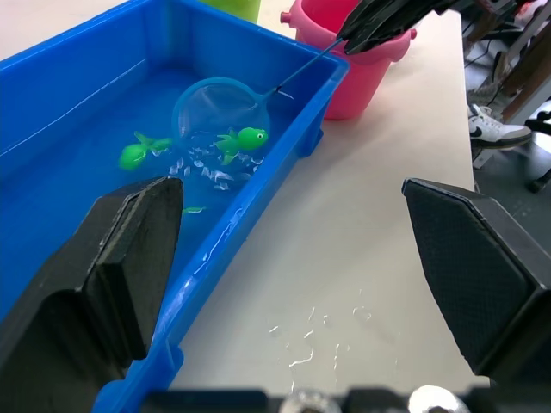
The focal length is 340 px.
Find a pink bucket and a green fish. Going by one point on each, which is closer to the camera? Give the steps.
Pink bucket: at (358, 92), depth ≈ 30.2 cm
Green fish: at (251, 138), depth ≈ 25.5 cm
Compare the depths: 25.5 < 30.2
Closer: green fish
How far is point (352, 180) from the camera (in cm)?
30.2
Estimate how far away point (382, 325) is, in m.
0.225
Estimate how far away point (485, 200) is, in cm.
7.2
